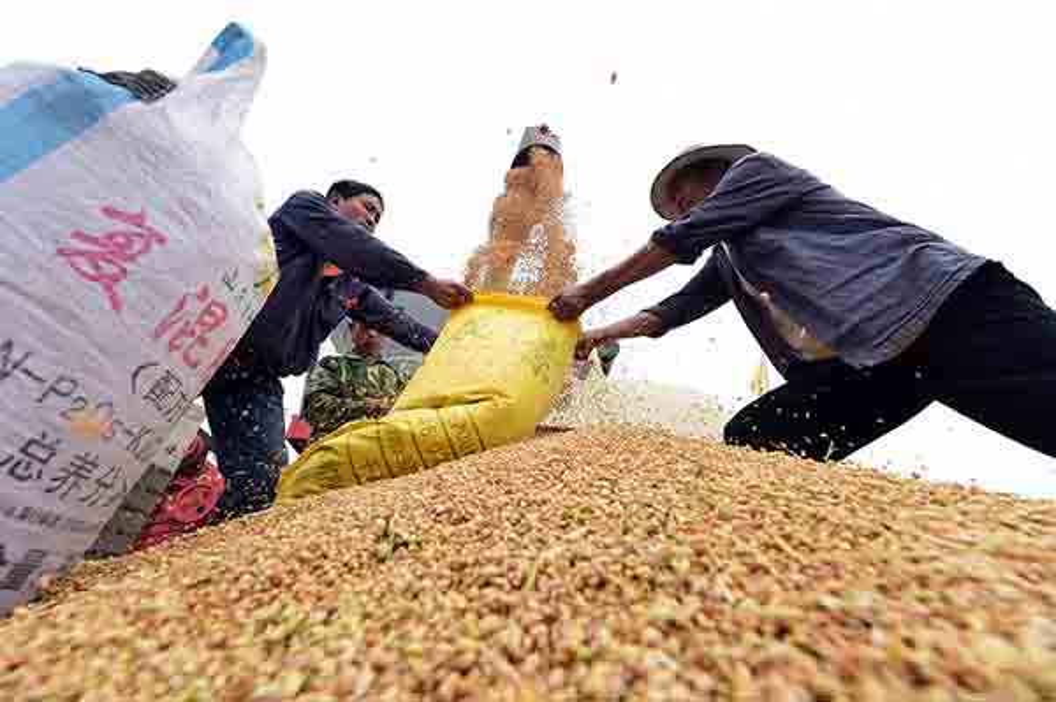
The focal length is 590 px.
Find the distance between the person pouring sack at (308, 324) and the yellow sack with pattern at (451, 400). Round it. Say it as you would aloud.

Sixty-seven centimetres

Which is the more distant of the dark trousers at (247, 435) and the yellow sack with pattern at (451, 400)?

The dark trousers

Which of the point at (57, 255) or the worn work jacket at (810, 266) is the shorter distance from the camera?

The point at (57, 255)

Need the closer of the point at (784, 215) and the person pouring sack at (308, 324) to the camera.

The point at (784, 215)

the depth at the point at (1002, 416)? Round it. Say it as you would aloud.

One hundred thirty centimetres

